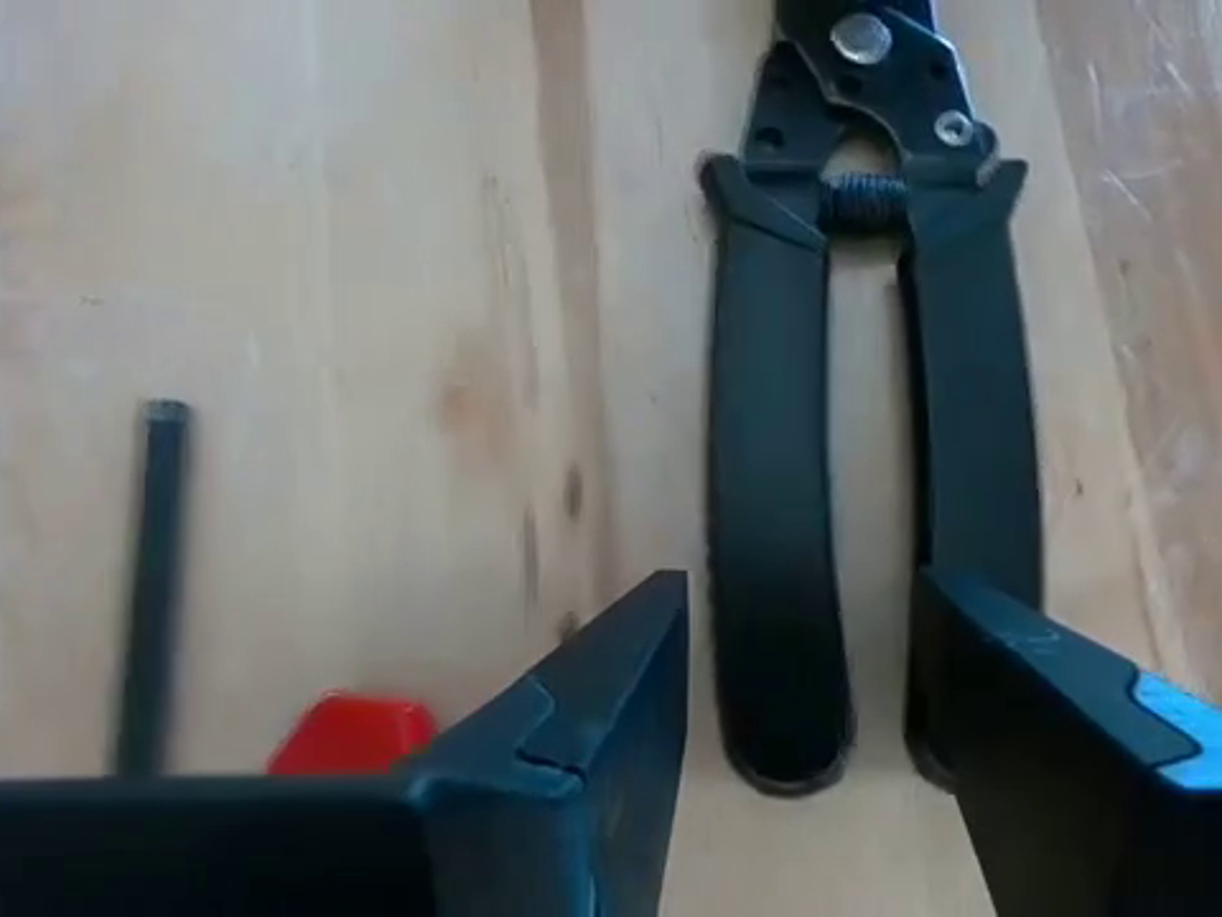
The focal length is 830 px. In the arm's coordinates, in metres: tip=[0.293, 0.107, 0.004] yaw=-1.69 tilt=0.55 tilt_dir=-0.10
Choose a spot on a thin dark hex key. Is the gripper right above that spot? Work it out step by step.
Thin dark hex key: at (159, 556)
Where the gripper would land: (802, 603)
Gap right in the image ≈ -0.095 m
Gap up in the image ≈ 0.007 m
Image right, in the arm's axes = (cos(yaw), sin(yaw)) = (cos(-1.69), sin(-1.69)) = (-0.119, -0.993)
Image up, in the arm's axes = (-sin(yaw), cos(yaw)) = (0.993, -0.119)
Move = gap right * image right + gap up * image up = -0.095 * (-0.119, -0.993) + 0.007 * (0.993, -0.119) = (0.018, 0.094) m
Target = tip + move = (0.293, 0.107) + (0.018, 0.094) = (0.311, 0.201) m
Length of the move = sqrt(0.018^2 + 0.094^2) = 0.096 m
Lined up (within 0.02 m)? 0.096 >= 0.02, so no
